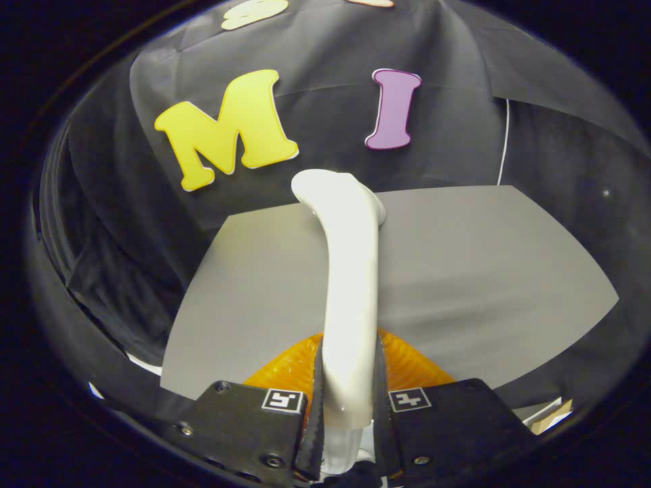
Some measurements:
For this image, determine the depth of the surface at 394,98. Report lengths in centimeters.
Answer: approximately 43.6 cm
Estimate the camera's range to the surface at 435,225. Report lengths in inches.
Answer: approximately 10.5 in
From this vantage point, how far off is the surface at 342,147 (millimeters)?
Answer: approximately 532 mm
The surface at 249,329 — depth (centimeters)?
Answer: approximately 18.4 cm
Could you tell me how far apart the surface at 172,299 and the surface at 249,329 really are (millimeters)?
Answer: approximately 113 mm
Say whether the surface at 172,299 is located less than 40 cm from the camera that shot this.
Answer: yes
